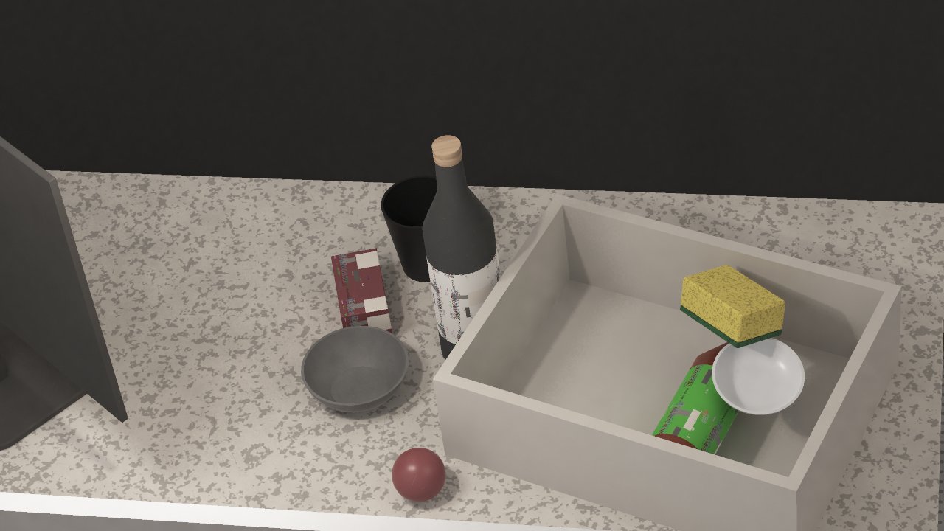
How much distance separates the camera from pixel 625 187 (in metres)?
3.106

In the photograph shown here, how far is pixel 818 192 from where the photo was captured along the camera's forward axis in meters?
3.058

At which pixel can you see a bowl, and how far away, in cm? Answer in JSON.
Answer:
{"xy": [355, 368], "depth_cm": 263.9}

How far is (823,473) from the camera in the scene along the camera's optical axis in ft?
7.827

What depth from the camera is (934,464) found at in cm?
246.5

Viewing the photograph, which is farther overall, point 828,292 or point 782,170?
point 782,170

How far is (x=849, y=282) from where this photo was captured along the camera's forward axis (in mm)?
2497

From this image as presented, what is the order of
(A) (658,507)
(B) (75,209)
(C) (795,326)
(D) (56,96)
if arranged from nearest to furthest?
1. (A) (658,507)
2. (C) (795,326)
3. (B) (75,209)
4. (D) (56,96)

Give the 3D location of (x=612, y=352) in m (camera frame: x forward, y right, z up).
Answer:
(2.620, 0.155, -0.096)

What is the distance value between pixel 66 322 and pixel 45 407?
248mm

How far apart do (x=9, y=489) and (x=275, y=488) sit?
29.3 cm

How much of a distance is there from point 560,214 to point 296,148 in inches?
24.63

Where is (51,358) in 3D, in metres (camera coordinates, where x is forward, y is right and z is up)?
(2.520, -0.445, -0.098)

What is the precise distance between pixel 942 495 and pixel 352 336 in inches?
45.19

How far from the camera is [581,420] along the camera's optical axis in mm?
2397

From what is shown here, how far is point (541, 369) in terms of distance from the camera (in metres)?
2.611

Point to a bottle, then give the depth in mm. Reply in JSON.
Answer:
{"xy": [457, 246], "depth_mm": 2493}

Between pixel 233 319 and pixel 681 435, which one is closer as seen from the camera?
pixel 681 435

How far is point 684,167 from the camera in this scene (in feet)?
10.054
